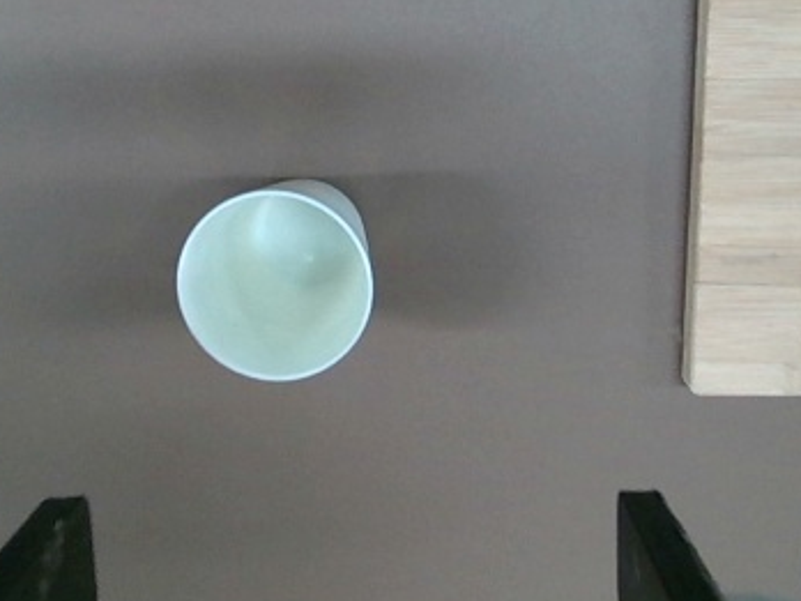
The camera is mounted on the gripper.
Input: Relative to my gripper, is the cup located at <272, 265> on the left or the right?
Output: left
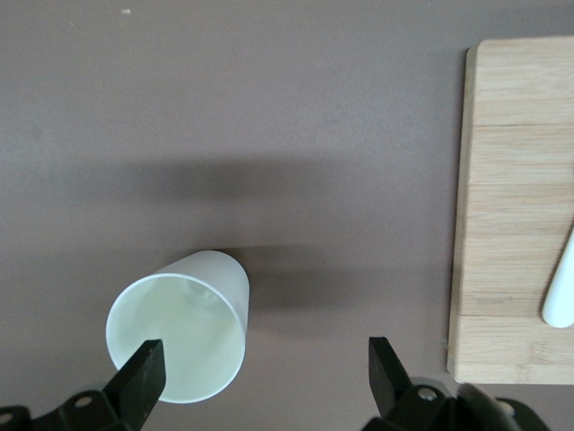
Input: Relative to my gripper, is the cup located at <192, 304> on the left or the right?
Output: left
